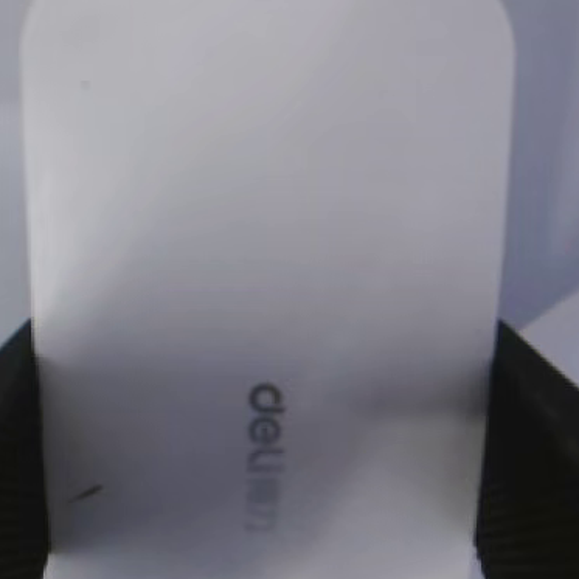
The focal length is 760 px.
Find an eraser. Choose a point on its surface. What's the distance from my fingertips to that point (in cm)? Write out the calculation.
Where the fingertips would meet: at (262, 360), depth ≈ 12.1 cm
Eraser: at (269, 213), depth ≈ 9.7 cm
Forward = object depth - fingertip depth = 9.7 - 12.1 = -2.4 cm
Right of the fingertips ≈ 0.1 cm
Down from the fingertips ≈ -2.4 cm
Distance = sqrt(forward^2 + right^2 + down^2) = sqrt((-2.4)^2 + 0.1^2 + (-2.4)^2) = 3.4 cm
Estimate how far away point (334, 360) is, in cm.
10.1
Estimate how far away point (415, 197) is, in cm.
9.7
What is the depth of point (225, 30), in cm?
9.4
